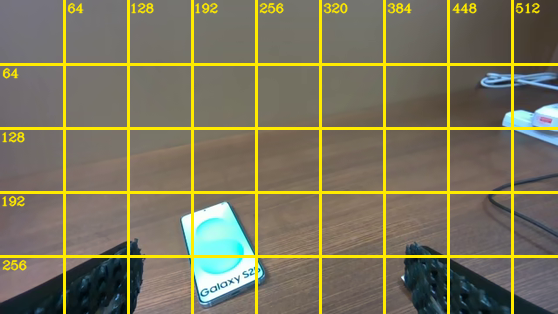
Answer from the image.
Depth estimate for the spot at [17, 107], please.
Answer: 0.496 m
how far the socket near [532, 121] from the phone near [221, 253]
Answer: 0.580 m
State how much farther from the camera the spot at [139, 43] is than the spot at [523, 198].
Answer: 0.134 m
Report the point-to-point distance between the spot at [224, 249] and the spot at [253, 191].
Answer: 0.129 m
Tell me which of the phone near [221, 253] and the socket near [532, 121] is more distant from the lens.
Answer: the socket
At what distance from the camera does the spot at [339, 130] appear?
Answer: 0.613 m
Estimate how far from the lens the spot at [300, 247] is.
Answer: 0.330 m
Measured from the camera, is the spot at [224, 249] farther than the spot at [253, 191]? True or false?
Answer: false
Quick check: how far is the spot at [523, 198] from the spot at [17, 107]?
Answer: 0.811 m
